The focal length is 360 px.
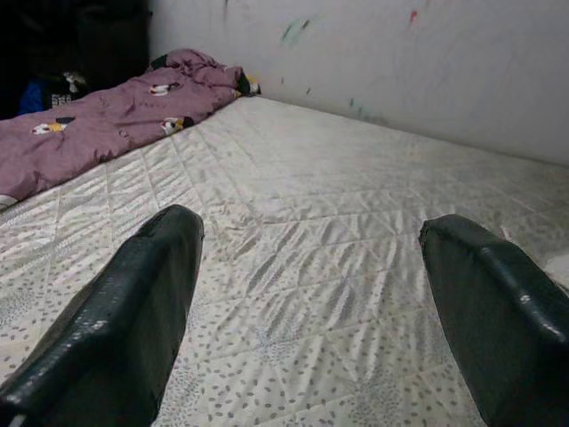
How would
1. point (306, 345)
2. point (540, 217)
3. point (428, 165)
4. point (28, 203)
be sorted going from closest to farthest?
point (306, 345), point (28, 203), point (540, 217), point (428, 165)

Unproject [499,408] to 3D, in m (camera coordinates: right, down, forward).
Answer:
(0.041, 0.038, 0.070)

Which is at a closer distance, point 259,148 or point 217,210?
point 217,210

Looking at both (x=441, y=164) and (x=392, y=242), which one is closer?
(x=392, y=242)

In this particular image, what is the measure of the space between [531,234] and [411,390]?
0.61 m

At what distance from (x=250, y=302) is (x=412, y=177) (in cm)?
69.1

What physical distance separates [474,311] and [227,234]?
0.69m

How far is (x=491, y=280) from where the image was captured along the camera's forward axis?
7.0cm

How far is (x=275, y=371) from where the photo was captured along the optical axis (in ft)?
1.66

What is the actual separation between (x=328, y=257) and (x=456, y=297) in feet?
2.12

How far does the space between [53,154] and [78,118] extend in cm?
27.9

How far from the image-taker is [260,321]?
572 mm

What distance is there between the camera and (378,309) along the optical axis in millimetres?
625

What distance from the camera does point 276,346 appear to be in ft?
1.76

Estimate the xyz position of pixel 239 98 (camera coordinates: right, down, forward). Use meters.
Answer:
(-0.195, -0.474, 1.536)

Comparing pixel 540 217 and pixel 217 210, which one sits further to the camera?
pixel 540 217

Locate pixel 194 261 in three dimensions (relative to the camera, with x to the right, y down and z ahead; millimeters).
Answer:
(-24, 13, 94)

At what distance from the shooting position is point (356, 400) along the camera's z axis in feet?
1.58

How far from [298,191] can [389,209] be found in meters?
0.23

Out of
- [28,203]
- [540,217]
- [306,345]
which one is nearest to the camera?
[306,345]

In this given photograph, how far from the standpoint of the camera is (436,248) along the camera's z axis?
0.317 feet

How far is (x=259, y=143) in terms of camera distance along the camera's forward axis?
1.16 metres

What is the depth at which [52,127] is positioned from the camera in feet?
3.50
